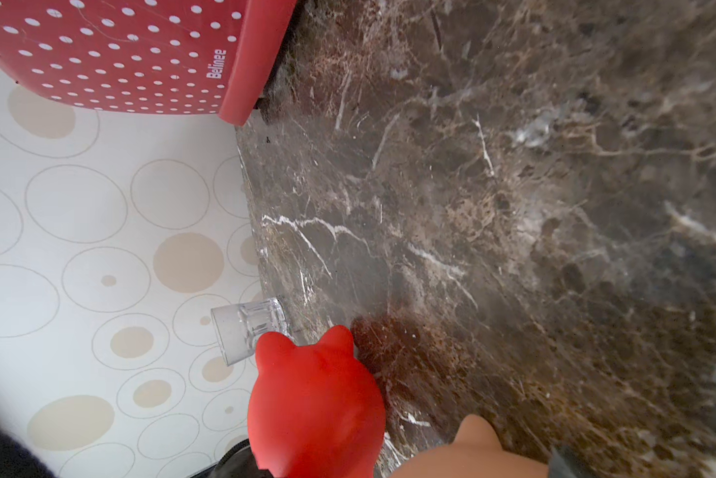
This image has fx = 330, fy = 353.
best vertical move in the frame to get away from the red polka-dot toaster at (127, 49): down
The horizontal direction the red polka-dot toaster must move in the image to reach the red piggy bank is right.
